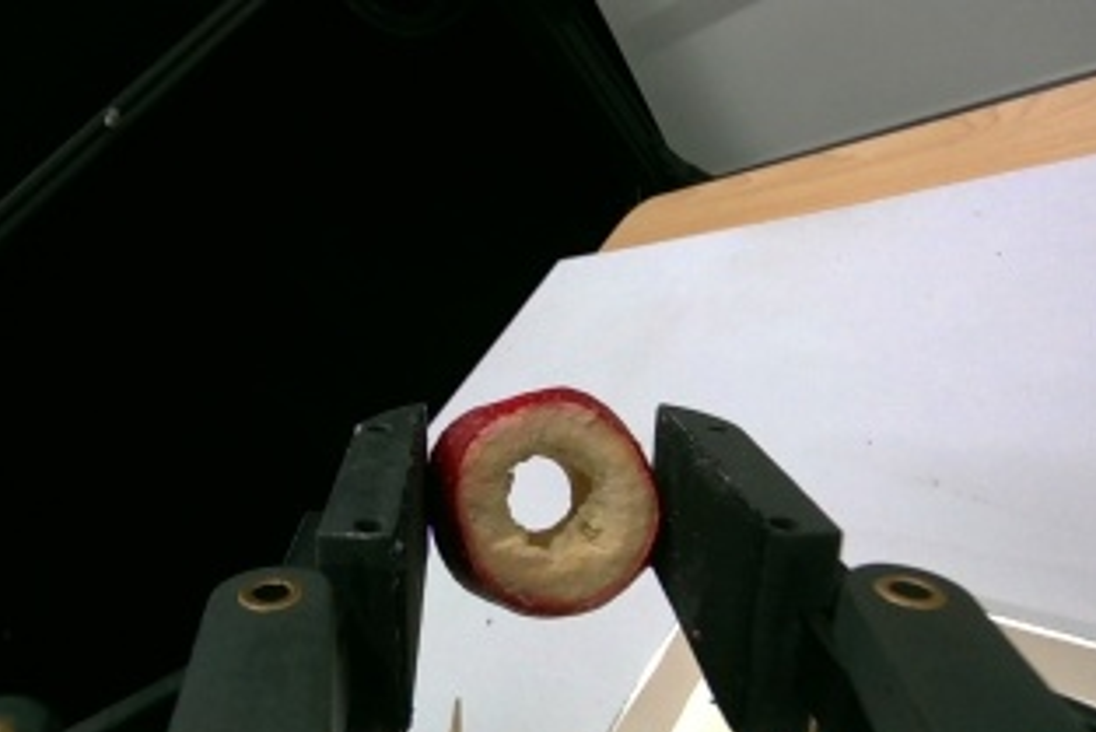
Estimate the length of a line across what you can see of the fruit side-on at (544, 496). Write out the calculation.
True size ≈ 2.4 cm
Opposite edges: (544, 390), (544, 614)
Size in pixels = 614 − 390 = 224 px
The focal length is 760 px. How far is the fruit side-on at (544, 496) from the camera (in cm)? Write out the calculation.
Distance = focal length × true size ÷ size in pixels = 760 × 2.4 ÷ 224 = 8.1 cm
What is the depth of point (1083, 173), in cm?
30.9
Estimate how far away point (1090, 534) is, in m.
0.214
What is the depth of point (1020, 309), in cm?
28.4
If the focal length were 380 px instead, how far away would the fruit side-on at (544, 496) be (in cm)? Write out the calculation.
Distance = focal length × true size ÷ size in pixels = 380 × 2.4 ÷ 224 = 4.1 cm
